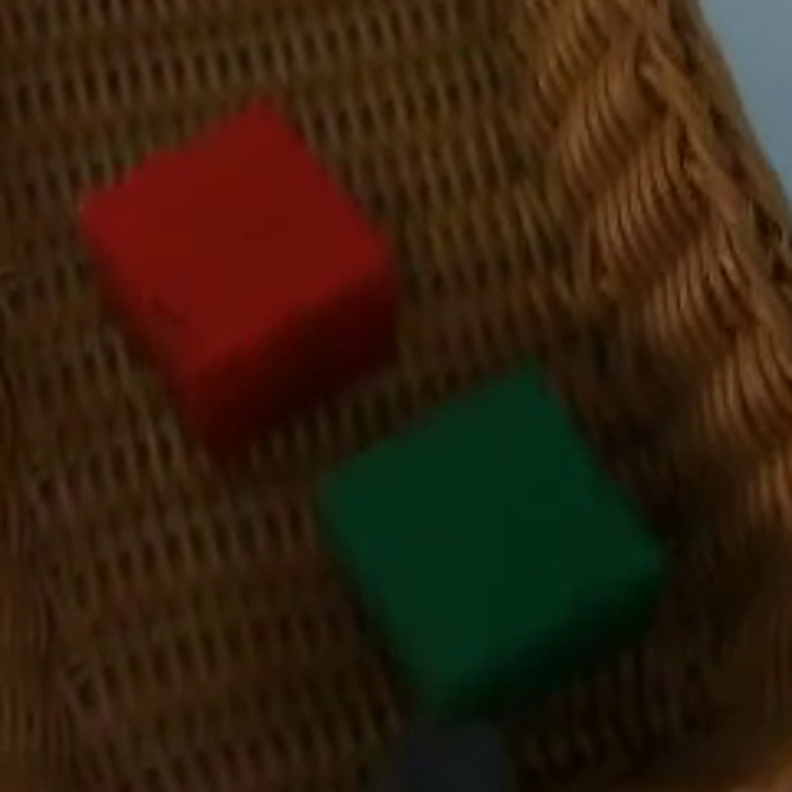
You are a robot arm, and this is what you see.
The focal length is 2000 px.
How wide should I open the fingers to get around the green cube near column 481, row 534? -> roughly 5.2 cm
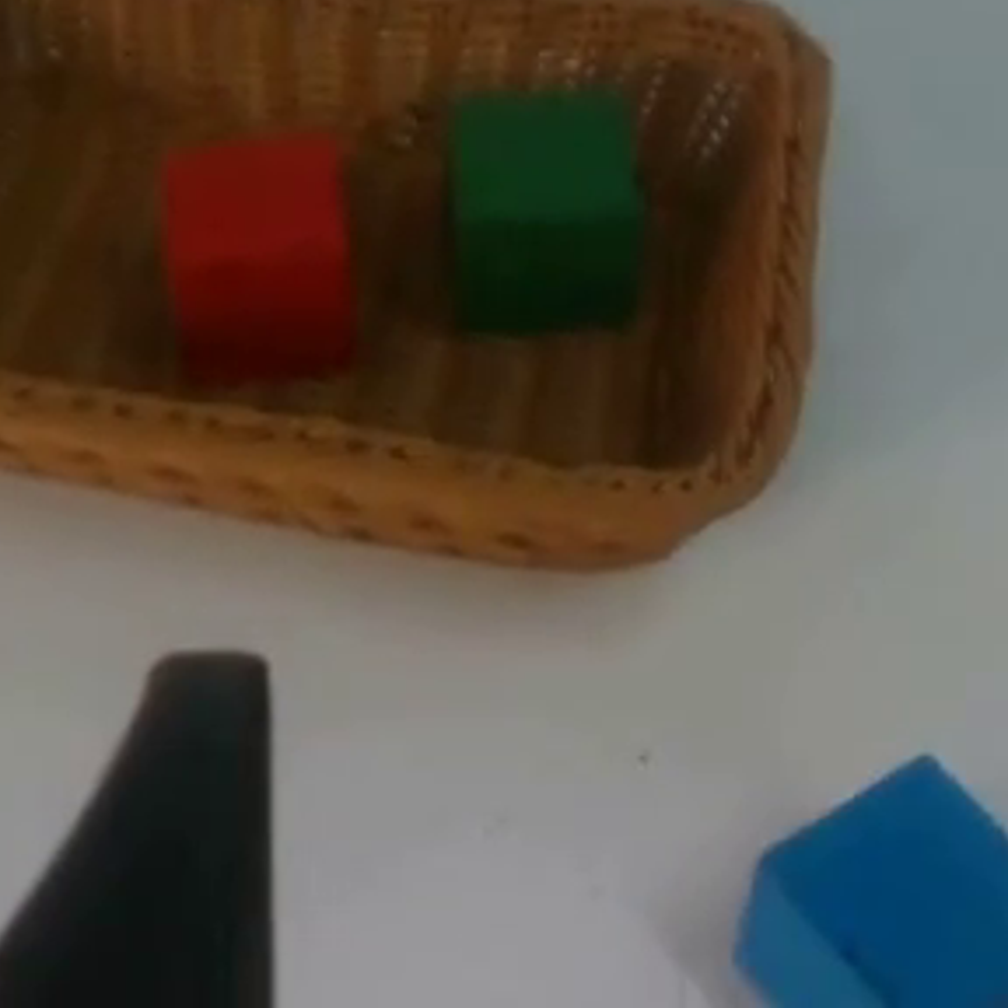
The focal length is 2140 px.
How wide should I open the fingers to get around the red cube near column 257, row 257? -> roughly 4.9 cm
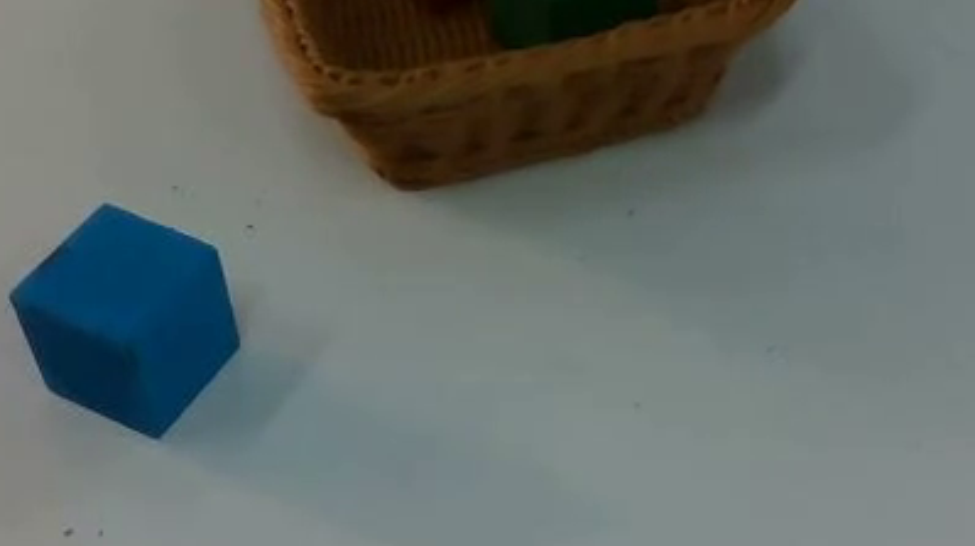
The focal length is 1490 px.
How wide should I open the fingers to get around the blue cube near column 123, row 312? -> roughly 6.6 cm
